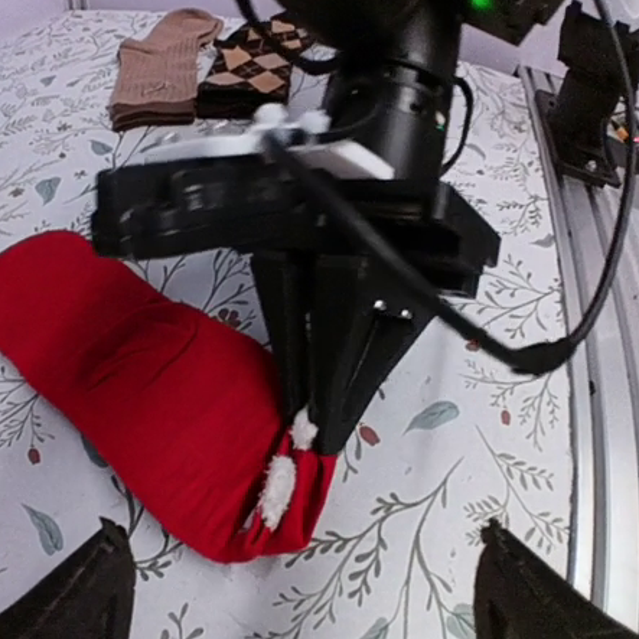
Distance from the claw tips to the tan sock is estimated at 444 mm.
